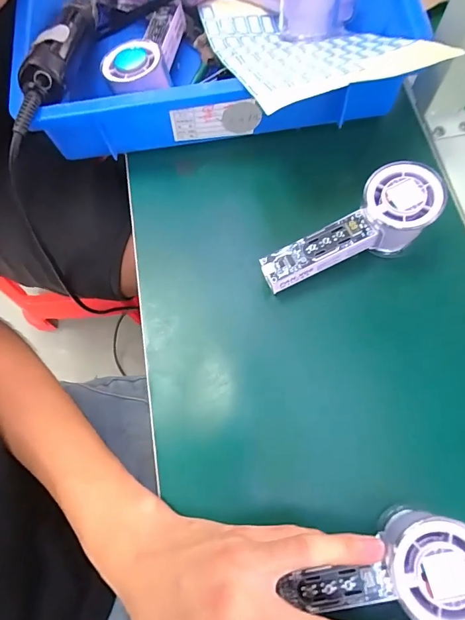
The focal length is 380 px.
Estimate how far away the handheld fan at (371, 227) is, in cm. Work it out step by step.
Opposite edges: (274, 294), (435, 171)
True size: about 17.1 cm
Size in pixels = sqrt((435 - 274)^2 + (294 - 171)^2) = 203 px
Distance from the camera = focal length * true size / size in pixels = 380 * 17.1 / 203 = 32.0 cm
